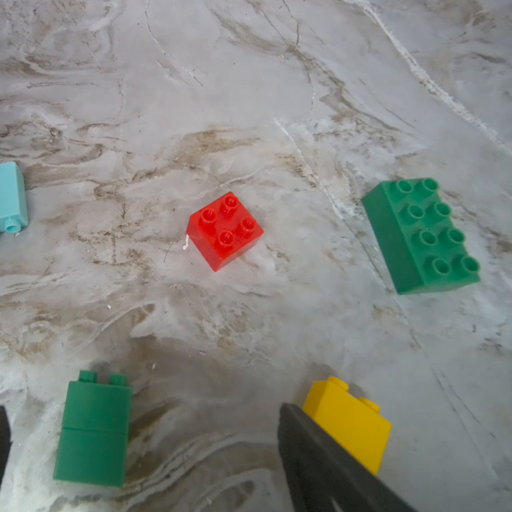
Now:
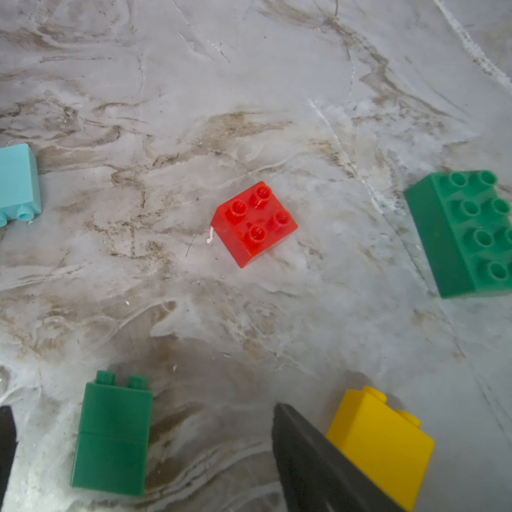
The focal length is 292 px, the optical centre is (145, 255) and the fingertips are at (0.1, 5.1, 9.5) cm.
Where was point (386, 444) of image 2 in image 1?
[347, 428]
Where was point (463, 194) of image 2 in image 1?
[411, 200]
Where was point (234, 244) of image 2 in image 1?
[207, 249]
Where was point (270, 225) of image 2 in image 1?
[239, 230]
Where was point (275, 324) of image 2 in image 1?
[247, 322]
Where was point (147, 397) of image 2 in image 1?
[126, 392]
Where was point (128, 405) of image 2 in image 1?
[108, 401]
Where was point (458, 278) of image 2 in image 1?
[409, 275]
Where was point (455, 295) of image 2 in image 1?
[409, 291]
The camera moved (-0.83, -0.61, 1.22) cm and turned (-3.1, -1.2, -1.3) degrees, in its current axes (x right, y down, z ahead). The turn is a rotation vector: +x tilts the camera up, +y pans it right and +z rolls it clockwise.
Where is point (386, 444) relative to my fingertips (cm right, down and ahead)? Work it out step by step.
Same point in image 1: (347, 428)
Lens distortion: small
Without the rotation = (347, 428) rotated by (3.1, 1.2, 1.3) degrees = (346, 414)
Parallax in x = 346 - 386 = -40 px
Pixels from centre = 346 - 145 = 201 px
Depth = (focal length * move right - pixels from centre * move ahead) / parallax = (292 * (-0.83) - 201 * 1.22) / (-40) = (-242.36 - 245.22) / (-40) = -487.58 / (-40) = 12.2 cm
Right of the camera ≈ 10.1 cm
Down from the camera ≈ 7.4 cm
From the fingertips = (right, down, depth) - fingertips = (10.1, 7.4, 12.2) - (0.1, 5.1, 9.5) = (10.0, 2.3, 2.7) cm
Between the fingers? no
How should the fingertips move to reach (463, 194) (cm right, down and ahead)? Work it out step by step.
Same point in image 1: (411, 200)
Lens distortion: small
Without the rotation = (411, 200) rotated by (3.1, 1.2, 1.3) degrees = (427, 189)
Parallax in x = 427 - 463 = -36 px
Pixels from centre = 427 - 145 = 282 px
Depth = (focal length * move right - pixels from centre * move ahead) / parallax = (292 * (-0.83) - 282 * 1.22) / (-36) = (-242.36 - 344.04) / (-36) = -586.4 / (-36) = 16.3 cm
Right of the camera ≈ 17.8 cm
Down from the camera ≈ -3.1 cm
From the fingertips = (right, down, depth) - fingertips = (17.8, -3.1, 16.3) - (0.1, 5.1, 9.5) = (17.7, -8.2, 6.8) cm
Between the fingers? no
